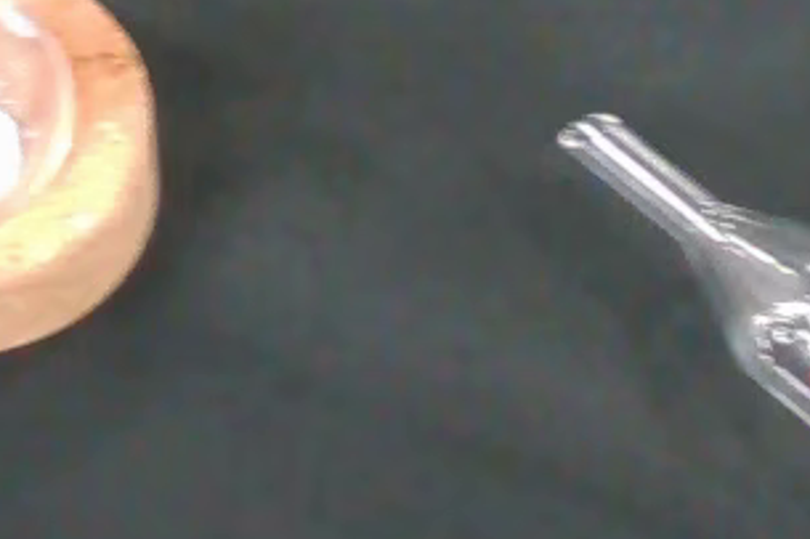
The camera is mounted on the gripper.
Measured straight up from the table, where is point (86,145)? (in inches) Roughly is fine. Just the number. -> 1
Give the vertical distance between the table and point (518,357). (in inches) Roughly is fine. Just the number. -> 0
